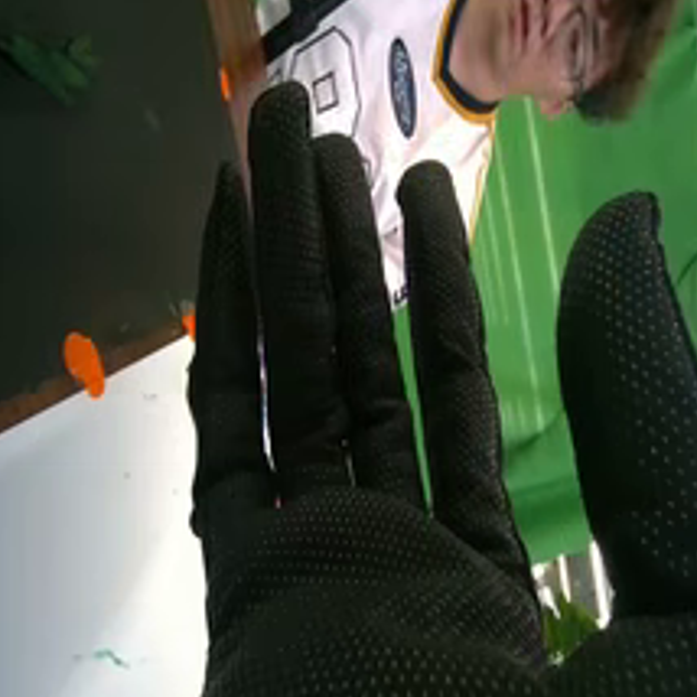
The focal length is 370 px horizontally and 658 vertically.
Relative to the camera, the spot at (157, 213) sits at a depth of 25.0 cm.
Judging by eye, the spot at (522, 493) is 125.8 cm from the camera.
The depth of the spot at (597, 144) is 117.2 cm.
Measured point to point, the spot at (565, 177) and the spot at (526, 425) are 48.0 cm apart.
